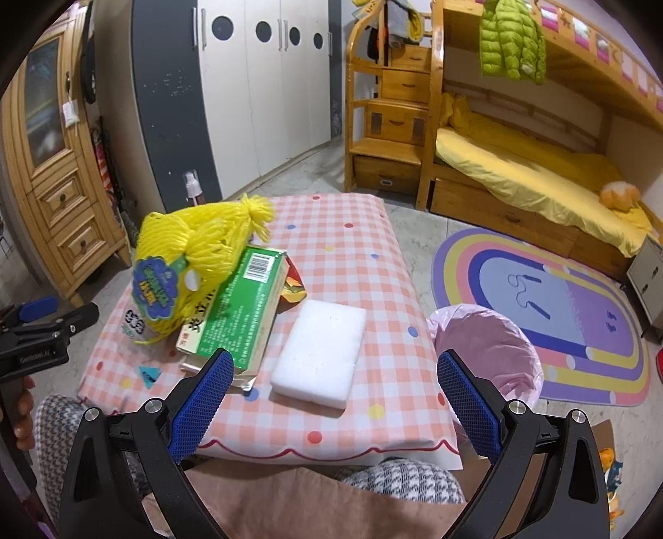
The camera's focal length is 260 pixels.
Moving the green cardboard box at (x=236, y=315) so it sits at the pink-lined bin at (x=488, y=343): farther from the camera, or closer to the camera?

farther

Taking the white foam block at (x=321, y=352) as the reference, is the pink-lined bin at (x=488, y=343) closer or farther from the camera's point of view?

farther

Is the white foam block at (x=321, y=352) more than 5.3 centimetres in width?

yes

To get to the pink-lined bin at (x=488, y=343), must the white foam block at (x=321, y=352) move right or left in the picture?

right

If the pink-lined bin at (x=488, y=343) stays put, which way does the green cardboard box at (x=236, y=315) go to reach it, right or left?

right

